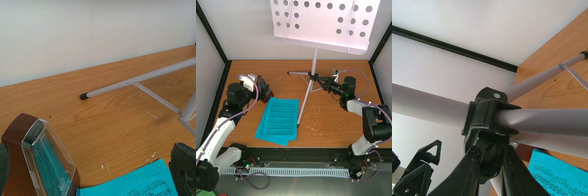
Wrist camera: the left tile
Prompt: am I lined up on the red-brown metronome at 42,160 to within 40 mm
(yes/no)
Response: No.

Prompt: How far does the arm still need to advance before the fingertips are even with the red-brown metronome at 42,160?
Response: ~6.4 cm.

